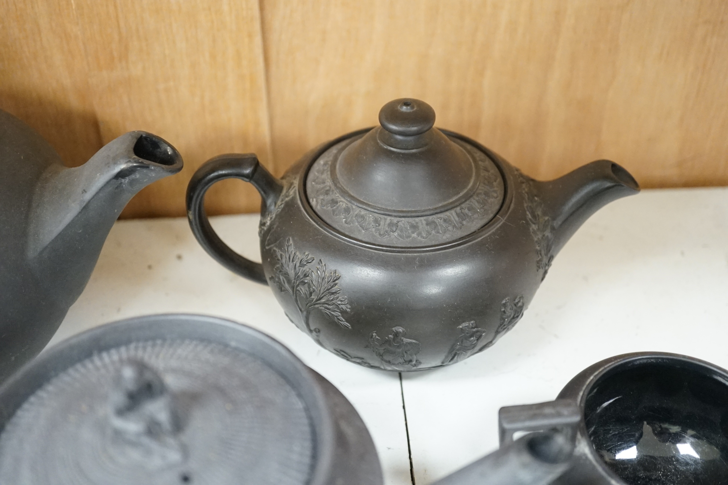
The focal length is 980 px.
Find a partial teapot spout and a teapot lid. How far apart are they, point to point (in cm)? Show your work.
Partial teapot spout: pixel (90, 204), depth ≈ 43.3 cm
Teapot lid: pixel (405, 182), depth ≈ 43.6 cm
Gap across the image ≈ 13.9 cm
Depth gap = 43.6 − 43.3 = 0.3 cm
Total distance = √(gap across the image² + depth gap²) = √(13.9² + 0.3²) = 13.9 cm
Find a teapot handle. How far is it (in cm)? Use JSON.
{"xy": [200, 217], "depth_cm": 48.5}
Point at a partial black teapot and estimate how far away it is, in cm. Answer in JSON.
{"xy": [405, 236], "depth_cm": 42.9}
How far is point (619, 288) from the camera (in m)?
0.540
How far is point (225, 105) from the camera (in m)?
0.546
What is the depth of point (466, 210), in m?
0.439
